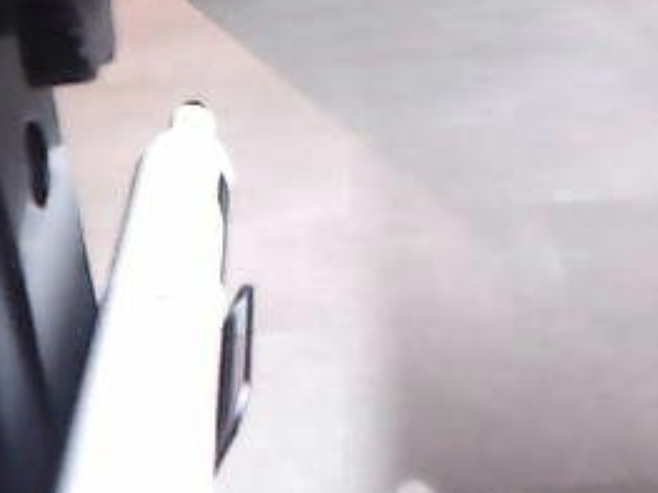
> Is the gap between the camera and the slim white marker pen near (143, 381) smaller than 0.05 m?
no
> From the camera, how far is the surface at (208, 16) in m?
The surface at (208, 16) sits about 2.59 m away.
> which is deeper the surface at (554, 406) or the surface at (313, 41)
Farther: the surface at (313, 41)
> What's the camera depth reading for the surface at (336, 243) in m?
Somewhere near 1.78 m.
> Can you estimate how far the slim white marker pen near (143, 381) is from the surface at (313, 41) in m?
approx 2.36 m
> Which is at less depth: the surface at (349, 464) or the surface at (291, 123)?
Looks like the surface at (349, 464).
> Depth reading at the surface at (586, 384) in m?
Close to 1.50 m.
